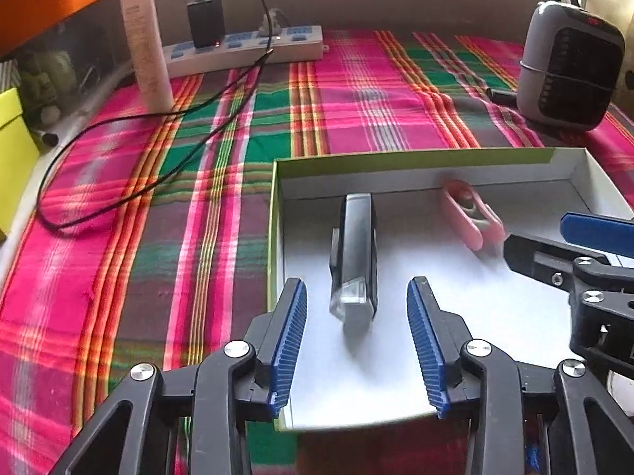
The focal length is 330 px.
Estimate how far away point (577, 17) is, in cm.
21.4
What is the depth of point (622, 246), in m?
0.12
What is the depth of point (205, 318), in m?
0.16
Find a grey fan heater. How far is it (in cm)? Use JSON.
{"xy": [570, 72], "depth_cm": 24.8}
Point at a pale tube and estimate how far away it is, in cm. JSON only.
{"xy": [146, 46], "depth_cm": 24.1}
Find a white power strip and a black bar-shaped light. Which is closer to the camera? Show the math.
White power strip: at (246, 49), depth ≈ 35.4 cm
Black bar-shaped light: at (355, 254), depth ≈ 15.6 cm
Depths: 15.6 < 35.4
Answer: black bar-shaped light
